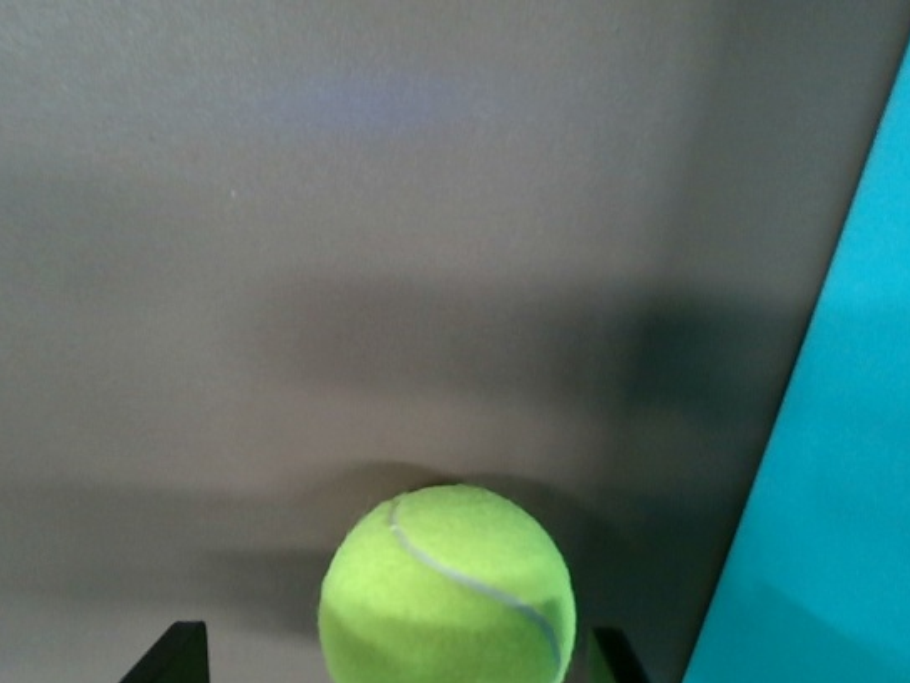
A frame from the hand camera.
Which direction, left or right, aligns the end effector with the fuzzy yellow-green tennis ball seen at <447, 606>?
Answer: right
